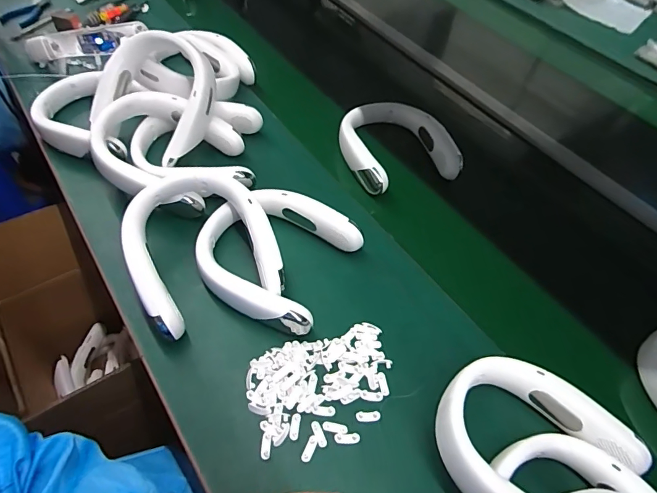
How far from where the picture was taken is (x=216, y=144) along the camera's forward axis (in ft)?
2.296

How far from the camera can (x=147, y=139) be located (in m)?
0.696

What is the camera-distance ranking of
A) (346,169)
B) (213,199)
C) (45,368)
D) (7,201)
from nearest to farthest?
(213,199), (346,169), (45,368), (7,201)

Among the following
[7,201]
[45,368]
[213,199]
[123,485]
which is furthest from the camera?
[7,201]

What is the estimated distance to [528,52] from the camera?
1.462m

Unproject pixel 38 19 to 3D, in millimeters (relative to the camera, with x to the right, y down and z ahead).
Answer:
(-606, -474, 843)

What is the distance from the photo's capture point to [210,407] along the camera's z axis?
0.478 meters

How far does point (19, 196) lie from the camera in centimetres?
126.1

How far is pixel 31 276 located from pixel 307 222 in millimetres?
658

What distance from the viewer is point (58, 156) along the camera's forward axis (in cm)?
65.5

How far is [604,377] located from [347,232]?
1.414 ft

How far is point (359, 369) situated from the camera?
0.531 m

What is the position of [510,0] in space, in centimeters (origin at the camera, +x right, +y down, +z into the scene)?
(60.3, -81.3, 140.6)

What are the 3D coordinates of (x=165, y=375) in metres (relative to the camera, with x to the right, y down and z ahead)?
(-0.197, 0.156, 0.493)

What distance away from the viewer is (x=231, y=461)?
17.55 inches

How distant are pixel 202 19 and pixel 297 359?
3.242ft

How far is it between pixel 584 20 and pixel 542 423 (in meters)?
1.275

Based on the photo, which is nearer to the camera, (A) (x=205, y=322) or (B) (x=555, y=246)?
(A) (x=205, y=322)

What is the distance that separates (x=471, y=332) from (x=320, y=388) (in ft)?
0.752

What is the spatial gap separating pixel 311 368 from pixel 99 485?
256 mm

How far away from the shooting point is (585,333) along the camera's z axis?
2.080 ft

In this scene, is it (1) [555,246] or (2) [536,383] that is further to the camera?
(1) [555,246]

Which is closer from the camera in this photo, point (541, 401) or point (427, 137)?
point (541, 401)
